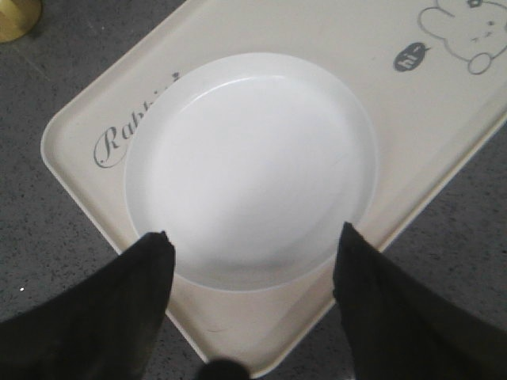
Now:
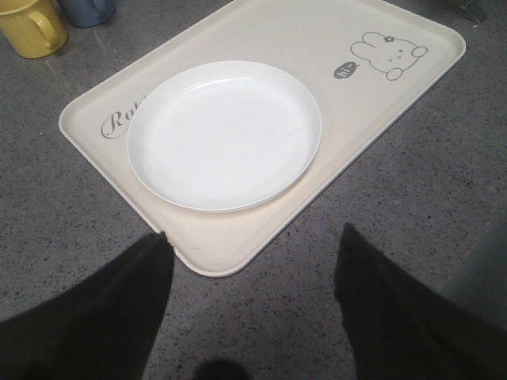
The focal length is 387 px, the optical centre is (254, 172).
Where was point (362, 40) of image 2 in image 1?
[436, 5]
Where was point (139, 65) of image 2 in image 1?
[133, 55]
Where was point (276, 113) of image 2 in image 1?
[314, 130]
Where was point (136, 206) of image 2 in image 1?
hidden
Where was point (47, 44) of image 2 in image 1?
[15, 26]
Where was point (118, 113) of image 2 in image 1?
[113, 129]
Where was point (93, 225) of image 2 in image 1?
hidden
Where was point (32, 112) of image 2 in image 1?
[9, 125]
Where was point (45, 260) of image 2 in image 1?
hidden
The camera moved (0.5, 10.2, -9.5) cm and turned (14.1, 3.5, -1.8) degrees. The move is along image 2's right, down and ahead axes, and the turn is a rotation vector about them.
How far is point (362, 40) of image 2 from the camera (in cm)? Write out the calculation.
Same point in image 1: (436, 5)
Lens distortion: small
Corrected for the turn = (436, 5) rotated by (-14.1, -3.5, 1.8) degrees = (400, 117)
Shift in y = 117 - 40 = 77 px
Pixels from centre = 117 - 172 = -55 px
Depth = (focal length * move down - pixels from centre * move ahead) / shift = (387 * 10.2 - (-55) * (-9.5)) / 77 = (3947.4 - 522.5) / 77 = 3424.9 / 77 = 44.5 cm
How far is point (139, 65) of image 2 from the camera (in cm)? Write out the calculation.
Same point in image 1: (133, 55)
Lens distortion: small
Corrected for the turn = (133, 55) rotated by (-14.1, -3.5, 1.8) degrees = (115, 148)
Shift in y = 148 - 65 = 83 px
Pixels from centre = 148 - 172 = -24 px
Depth = (focal length * move down - pixels from centre * move ahead) / shift = (387 * 10.2 - (-24) * (-9.5)) / 83 = (3947.4 - 228) / 83 = 3719.4 / 83 = 44.8 cm
